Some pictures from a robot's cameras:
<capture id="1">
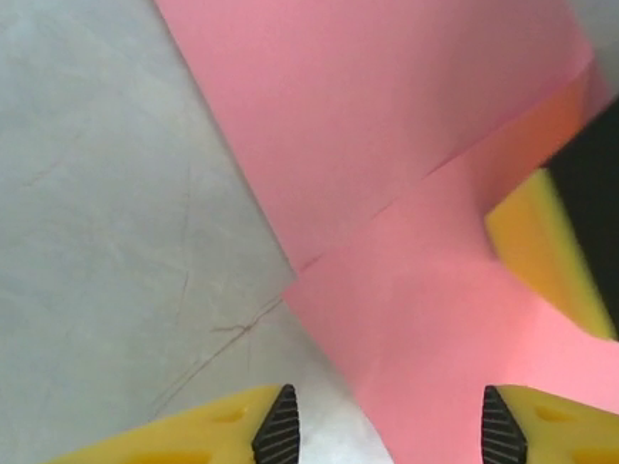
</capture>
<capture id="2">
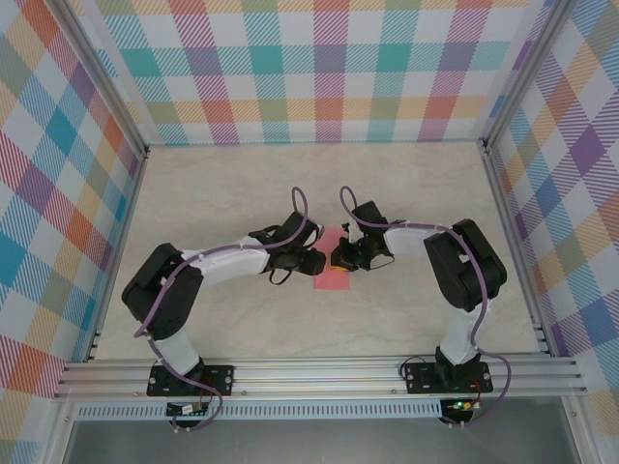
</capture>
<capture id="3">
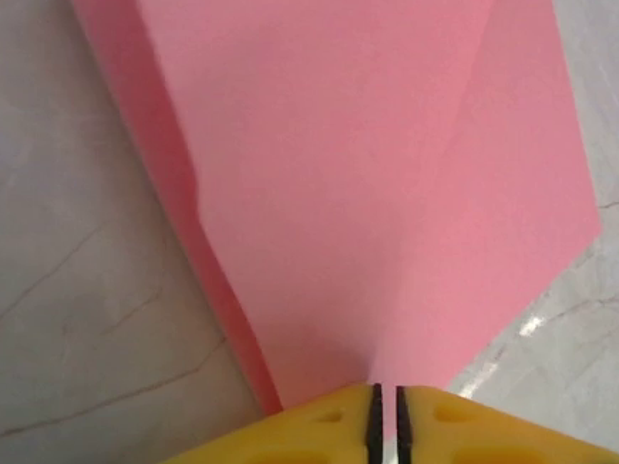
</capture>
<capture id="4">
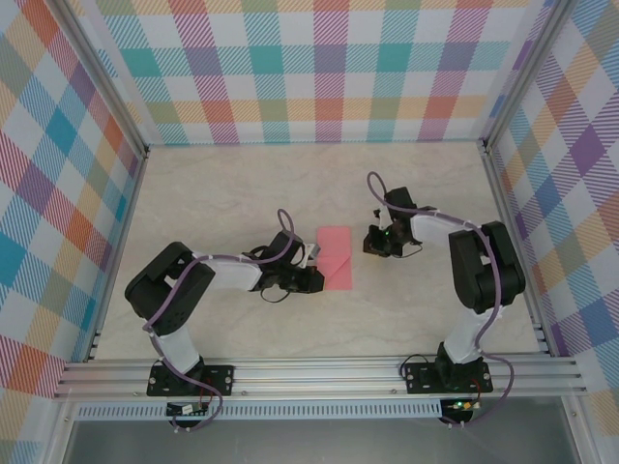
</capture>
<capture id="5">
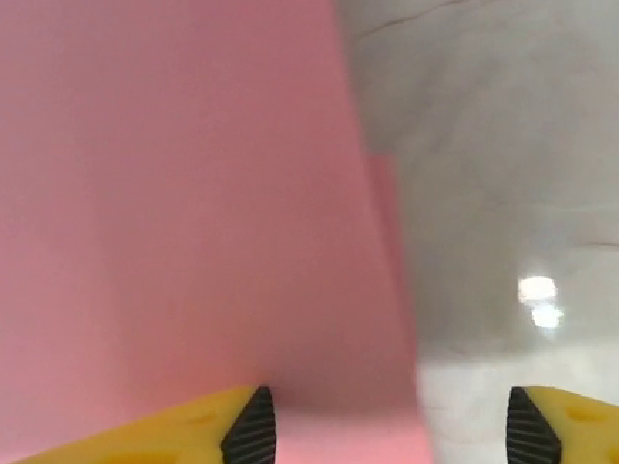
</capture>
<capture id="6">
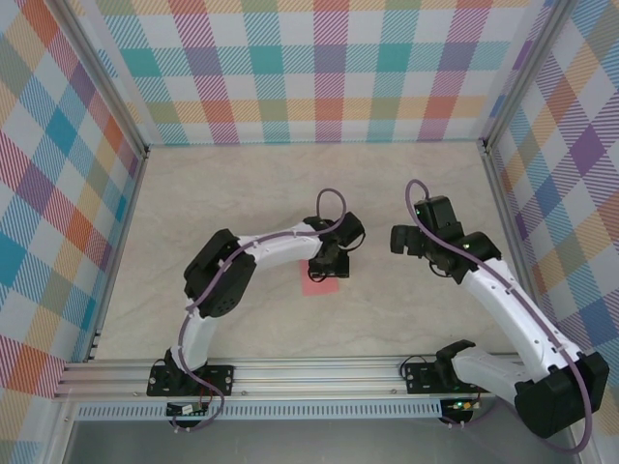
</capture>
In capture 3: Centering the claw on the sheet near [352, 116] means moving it 0 in to the left and 2 in up.
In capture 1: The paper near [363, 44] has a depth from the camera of 5 in.
